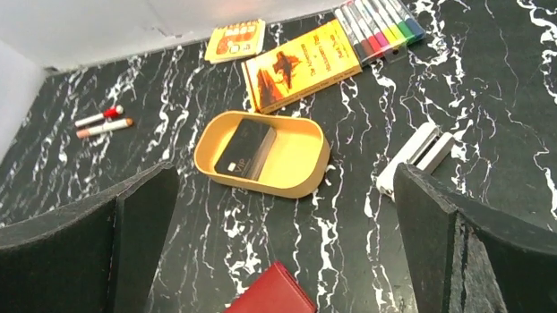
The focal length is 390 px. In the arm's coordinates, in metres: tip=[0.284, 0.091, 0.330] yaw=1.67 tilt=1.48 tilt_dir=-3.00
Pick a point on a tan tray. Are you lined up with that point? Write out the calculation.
Tan tray: pixel (293, 171)
Spot straight below the gripper: (405, 306)
Gap right in the image ≈ -0.121 m
Gap up in the image ≈ 0.175 m
Image right, in the arm's axes = (cos(yaw), sin(yaw)) = (cos(1.67), sin(1.67)) = (-0.099, 0.995)
Image up, in the arm's axes = (-sin(yaw), cos(yaw)) = (-0.995, -0.099)
Move = gap right × image right + gap up × image up = -0.121 × (-0.099, 0.995) + 0.175 × (-0.995, -0.099) = (-0.162, -0.138) m
New position = tip + move = (0.284, 0.091) + (-0.162, -0.138) = (0.122, -0.047) m
Distance to move = √((-0.162)² + (-0.138)²) = 0.213 m
Lined up (within 0.02 m)? 0.213 ≥ 0.02, so no
